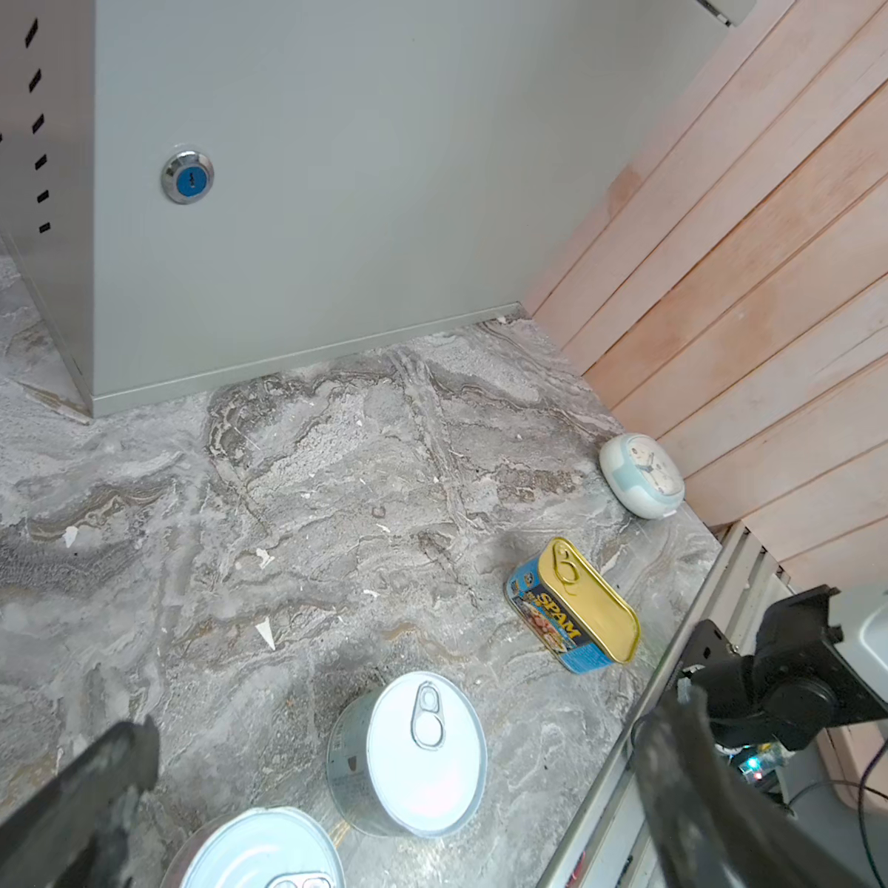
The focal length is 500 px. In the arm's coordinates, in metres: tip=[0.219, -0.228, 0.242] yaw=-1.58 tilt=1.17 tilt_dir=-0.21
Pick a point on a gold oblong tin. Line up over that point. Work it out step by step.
Gold oblong tin: pixel (607, 618)
Going straight down, the gripper lands at: (222, 820)
Gap right in the image ≈ 0.283 m
Gap up in the image ≈ 0.131 m
Image right, in the arm's axes = (cos(yaw), sin(yaw)) = (cos(-1.58), sin(-1.58)) = (-0.009, -1.000)
Image up, in the arm's axes = (-sin(yaw), cos(yaw)) = (1.000, -0.009)
Move = gap right × image right + gap up × image up = 0.283 × (-0.009, -1.000) + 0.131 × (1.000, -0.009) = (0.128, -0.284) m
New position = tip + move = (0.219, -0.228) + (0.128, -0.284) = (0.347, -0.512) m
Length of the move = √(0.128² + (-0.284)²) = 0.312 m
Lined up to begin with (within 0.02 m)? 0.312 ≥ 0.02, so no
